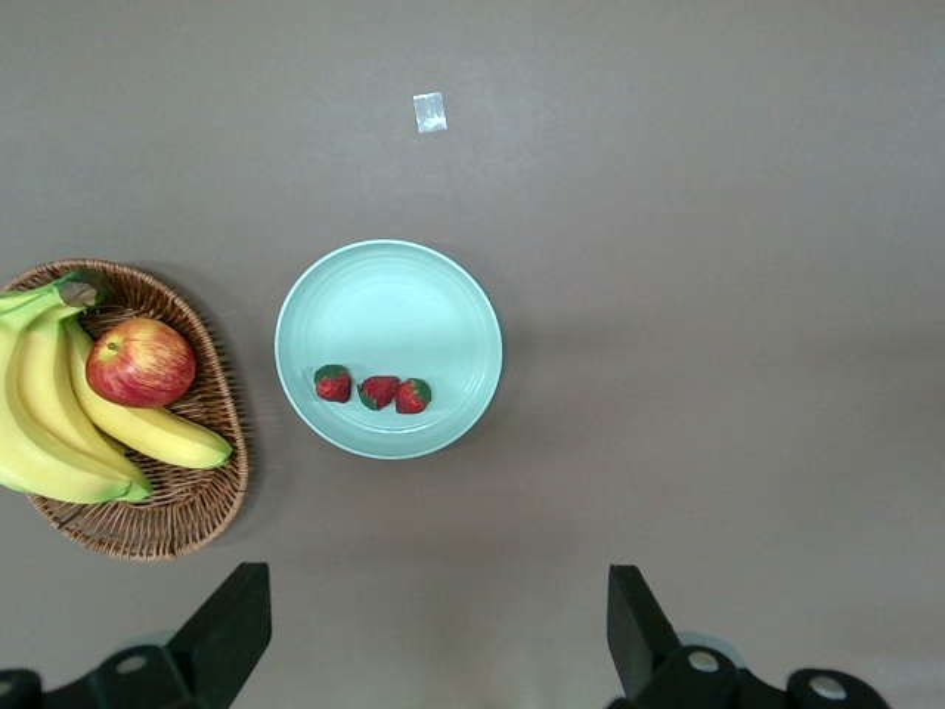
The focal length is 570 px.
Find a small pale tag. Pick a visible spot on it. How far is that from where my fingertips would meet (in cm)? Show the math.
Where the fingertips would meet: at (441, 577), depth ~ 16.4 cm
Small pale tag: at (430, 114), depth ~ 48.0 cm
Forward = object depth - fingertip depth = 48.0 - 16.4 = 31.6 cm
Right of the fingertips ~ -2.9 cm
Down from the fingertips ~ -27.0 cm
Straight-line distance = sqrt(forward**2 + right**2 + down**2) = sqrt(31.6**2 + (-2.9)**2 + (-27.0)**2) = 41.7 cm
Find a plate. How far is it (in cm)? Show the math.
Position in the image: (392, 303)
Edge pixels: (308, 269), (469, 430)
Size in the image = sqrt((469 - 308)**2 + (430 - 269)**2) = 228 px
True size ~ 19.9 cm
Depth = focal length * true size / size in the image = 570 * 19.9 / 228 = 49.8 cm
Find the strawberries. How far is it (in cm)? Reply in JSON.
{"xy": [377, 393], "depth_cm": 50.9}
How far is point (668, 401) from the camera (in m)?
0.548
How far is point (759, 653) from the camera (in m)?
0.622
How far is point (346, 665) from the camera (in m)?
0.609
